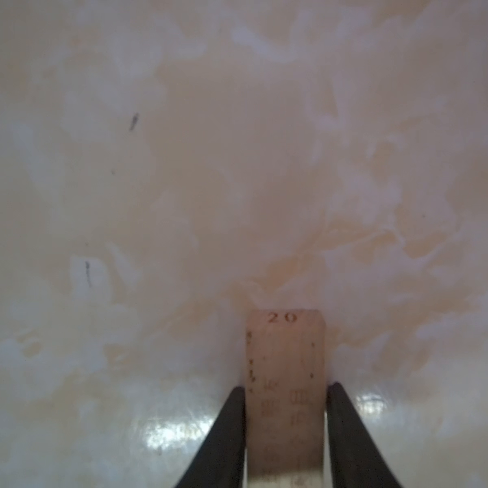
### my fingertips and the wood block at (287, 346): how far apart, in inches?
1.1

